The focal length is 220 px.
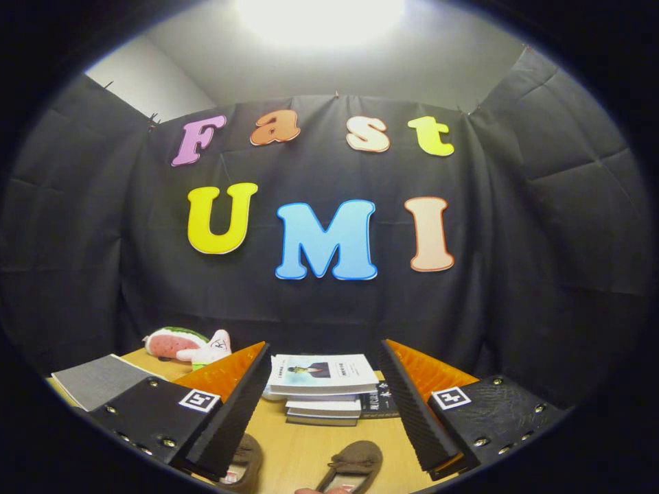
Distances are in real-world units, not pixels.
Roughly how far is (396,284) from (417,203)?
36.5cm

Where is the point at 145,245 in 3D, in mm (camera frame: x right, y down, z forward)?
(-860, -21, 801)

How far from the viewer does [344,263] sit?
786mm

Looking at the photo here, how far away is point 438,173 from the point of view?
83.5 cm

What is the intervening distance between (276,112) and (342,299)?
3.360ft

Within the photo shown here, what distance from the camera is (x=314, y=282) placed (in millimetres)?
781

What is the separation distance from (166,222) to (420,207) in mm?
1085

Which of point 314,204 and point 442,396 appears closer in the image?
point 442,396

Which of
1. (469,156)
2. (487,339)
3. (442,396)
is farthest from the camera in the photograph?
(469,156)

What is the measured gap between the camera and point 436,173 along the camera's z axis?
32.90 inches

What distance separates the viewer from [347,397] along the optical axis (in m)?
0.396

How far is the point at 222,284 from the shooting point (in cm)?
78.4

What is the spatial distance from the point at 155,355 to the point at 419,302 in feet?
3.346

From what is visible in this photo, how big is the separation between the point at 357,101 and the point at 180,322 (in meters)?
1.438

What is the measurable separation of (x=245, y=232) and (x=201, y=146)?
0.608m

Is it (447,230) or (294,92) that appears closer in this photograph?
(447,230)

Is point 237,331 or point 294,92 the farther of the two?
point 294,92

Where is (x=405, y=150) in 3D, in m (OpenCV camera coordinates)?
(0.326, -0.481, 0.855)

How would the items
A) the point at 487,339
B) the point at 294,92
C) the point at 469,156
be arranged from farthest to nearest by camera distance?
the point at 294,92 > the point at 469,156 > the point at 487,339

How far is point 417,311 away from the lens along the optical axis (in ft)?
2.460

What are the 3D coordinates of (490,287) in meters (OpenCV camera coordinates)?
(0.661, 0.181, 0.741)

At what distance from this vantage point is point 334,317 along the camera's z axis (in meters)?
0.760

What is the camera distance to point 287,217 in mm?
817
